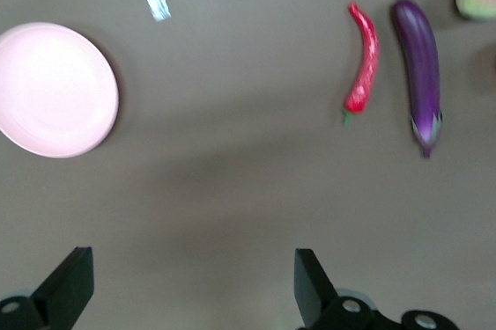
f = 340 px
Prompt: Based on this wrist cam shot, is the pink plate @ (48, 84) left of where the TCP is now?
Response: yes

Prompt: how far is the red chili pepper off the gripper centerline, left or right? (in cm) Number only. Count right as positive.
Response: 22.2

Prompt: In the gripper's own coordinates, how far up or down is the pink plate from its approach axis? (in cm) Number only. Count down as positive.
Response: -9.6

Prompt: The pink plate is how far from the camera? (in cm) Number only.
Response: 51.8

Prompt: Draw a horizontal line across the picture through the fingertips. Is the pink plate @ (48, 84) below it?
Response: no

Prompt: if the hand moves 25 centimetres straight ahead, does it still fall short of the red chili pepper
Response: yes

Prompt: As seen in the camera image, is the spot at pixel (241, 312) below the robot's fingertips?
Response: yes

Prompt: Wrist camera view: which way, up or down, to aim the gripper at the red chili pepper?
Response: up

